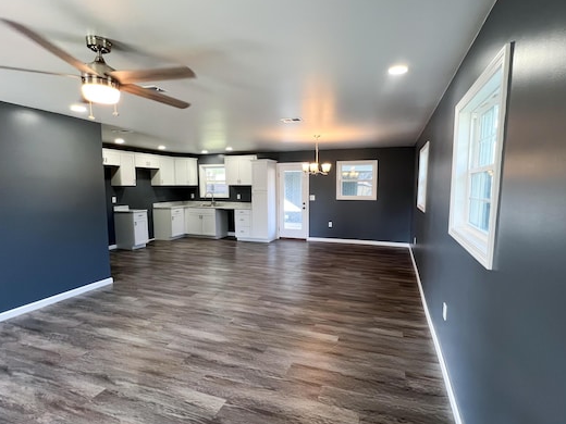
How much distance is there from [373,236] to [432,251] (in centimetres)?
397

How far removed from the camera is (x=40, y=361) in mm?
2574

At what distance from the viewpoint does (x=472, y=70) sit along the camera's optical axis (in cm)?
172

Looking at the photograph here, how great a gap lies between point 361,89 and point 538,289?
2.24 m

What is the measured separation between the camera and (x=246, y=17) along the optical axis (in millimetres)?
1602

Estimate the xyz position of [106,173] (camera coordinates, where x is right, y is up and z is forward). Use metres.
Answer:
(-3.85, 0.85, 6.78)

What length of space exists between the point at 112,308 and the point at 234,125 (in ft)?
9.29

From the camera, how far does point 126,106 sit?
3414 mm

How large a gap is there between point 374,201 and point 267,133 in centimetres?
331

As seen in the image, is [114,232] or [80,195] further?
[114,232]

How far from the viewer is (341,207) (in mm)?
7219

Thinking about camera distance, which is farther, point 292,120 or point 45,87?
point 292,120

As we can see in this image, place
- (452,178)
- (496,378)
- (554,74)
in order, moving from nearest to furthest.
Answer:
1. (554,74)
2. (496,378)
3. (452,178)

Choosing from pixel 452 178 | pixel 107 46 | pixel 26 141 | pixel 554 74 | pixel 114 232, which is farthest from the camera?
pixel 114 232

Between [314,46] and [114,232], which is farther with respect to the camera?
[114,232]

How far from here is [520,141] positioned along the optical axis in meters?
1.05

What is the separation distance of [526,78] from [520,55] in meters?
0.12

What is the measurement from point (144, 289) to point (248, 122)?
275 centimetres

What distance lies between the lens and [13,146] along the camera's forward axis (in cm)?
350

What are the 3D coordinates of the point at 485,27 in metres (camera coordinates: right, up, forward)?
(1.08, 0.98, 1.49)

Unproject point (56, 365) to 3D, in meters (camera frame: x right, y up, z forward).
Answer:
(-1.81, -1.24, 2.50)

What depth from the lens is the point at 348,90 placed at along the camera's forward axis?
106 inches

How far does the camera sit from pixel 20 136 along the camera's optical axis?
3.55m
